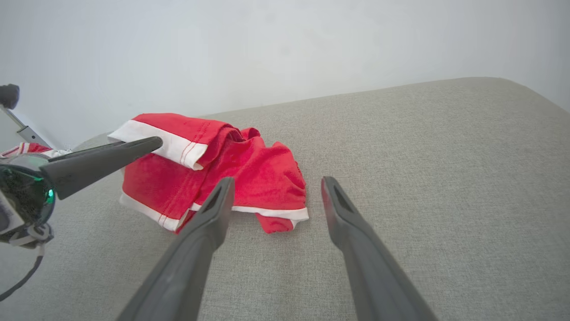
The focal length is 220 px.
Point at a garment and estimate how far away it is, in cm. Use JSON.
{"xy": [208, 152], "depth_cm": 20.6}
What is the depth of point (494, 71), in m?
0.501
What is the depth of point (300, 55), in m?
0.544
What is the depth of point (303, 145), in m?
0.318
